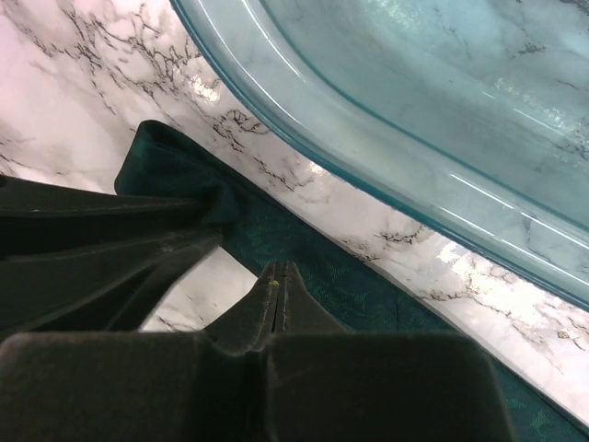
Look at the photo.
Operator: Can you tell me whether the spot at pixel (231, 82) or the spot at pixel (26, 116) is closer to the camera?
Robot: The spot at pixel (231, 82)
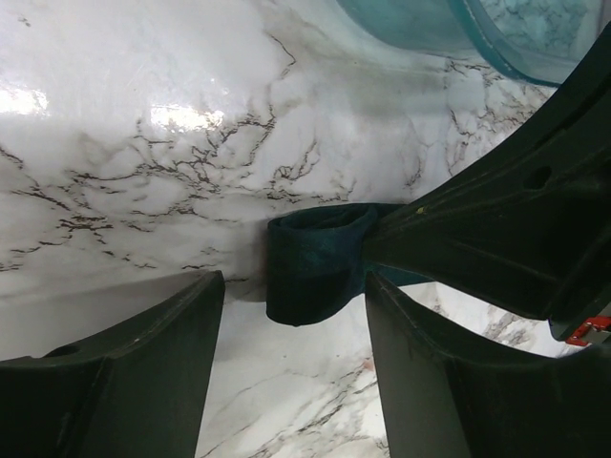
Operator: Can you tell me whether the spot at pixel (32, 352) or the spot at pixel (285, 137) is closer to the camera?
Robot: The spot at pixel (32, 352)
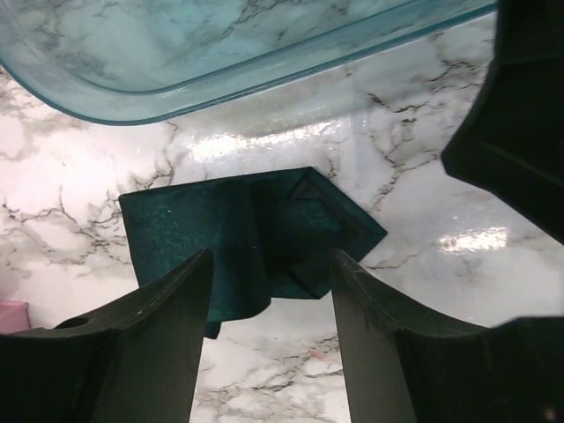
Operator: Can you tell me whether the spot at pixel (409, 107) or the spot at pixel (211, 218) is closer to the camera?
Robot: The spot at pixel (211, 218)
